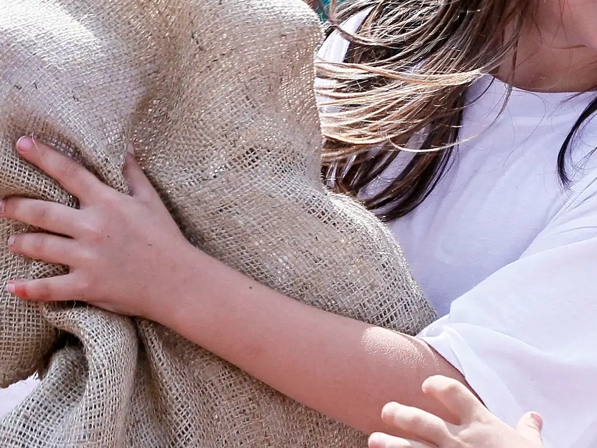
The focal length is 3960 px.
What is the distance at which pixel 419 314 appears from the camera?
3.78m

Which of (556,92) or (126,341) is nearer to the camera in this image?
(126,341)

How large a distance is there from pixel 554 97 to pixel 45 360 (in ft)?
2.94

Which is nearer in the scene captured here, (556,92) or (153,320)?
(153,320)

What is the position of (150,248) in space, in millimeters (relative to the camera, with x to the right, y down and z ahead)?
(-133, 22, 3559)

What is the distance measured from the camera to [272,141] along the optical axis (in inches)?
145

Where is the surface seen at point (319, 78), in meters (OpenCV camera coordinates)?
(0.02, -0.16, 4.48)

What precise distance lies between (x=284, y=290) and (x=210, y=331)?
13cm

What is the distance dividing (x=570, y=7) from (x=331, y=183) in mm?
324

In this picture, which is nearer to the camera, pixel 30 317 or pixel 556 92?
pixel 30 317

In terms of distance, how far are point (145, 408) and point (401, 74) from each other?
2.83 feet

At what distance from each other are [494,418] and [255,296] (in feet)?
0.80

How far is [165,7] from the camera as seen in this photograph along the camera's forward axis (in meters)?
3.66

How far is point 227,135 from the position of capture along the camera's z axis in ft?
12.0

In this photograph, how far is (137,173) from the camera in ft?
12.0

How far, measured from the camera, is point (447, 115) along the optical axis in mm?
4258

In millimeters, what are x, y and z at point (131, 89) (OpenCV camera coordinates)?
(-152, -123, 3627)

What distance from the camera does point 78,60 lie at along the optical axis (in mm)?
3535

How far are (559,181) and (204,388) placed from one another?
62 cm

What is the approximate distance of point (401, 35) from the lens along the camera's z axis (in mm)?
4584

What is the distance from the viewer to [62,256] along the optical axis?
11.4ft
